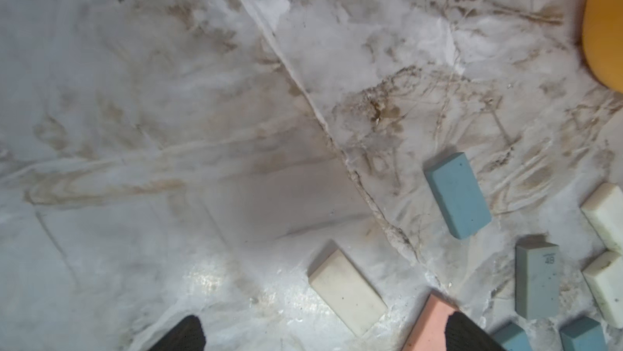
what length is the white eraser at column 347, row 286
[a] 10 centimetres
[b] 3 centimetres
[c] 19 centimetres
[d] 5 centimetres
d
Which has the larger depth value, the marble tabletop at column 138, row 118 or the white eraser at column 347, row 286?
[a] the marble tabletop
[b] the white eraser
b
How much distance lies between the pink eraser at column 424, row 340 and the marble tabletop, point to point?
[a] 20 centimetres
[b] 114 centimetres
[c] 64 centimetres
[d] 36 centimetres
a
